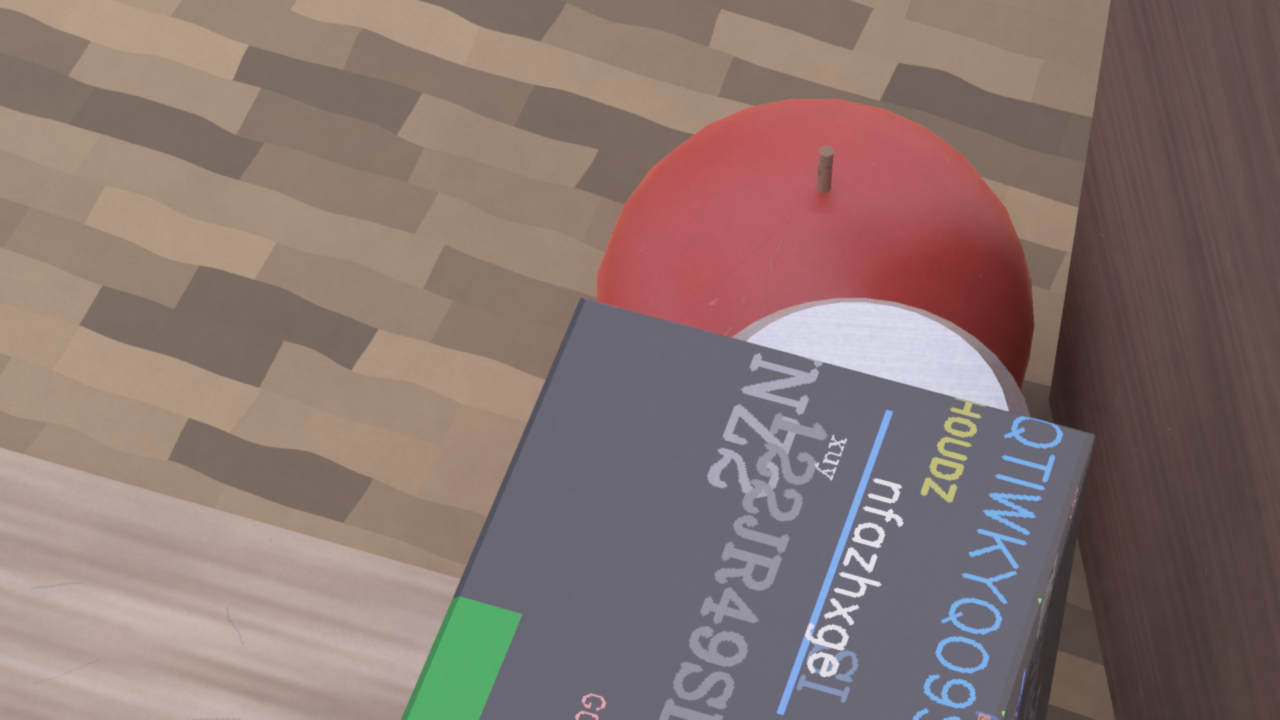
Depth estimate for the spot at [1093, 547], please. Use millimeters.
Roughly 766 millimetres.

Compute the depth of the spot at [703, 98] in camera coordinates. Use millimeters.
Roughly 847 millimetres.

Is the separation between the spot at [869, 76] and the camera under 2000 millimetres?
Yes.

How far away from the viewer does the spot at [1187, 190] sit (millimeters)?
Roughly 661 millimetres.

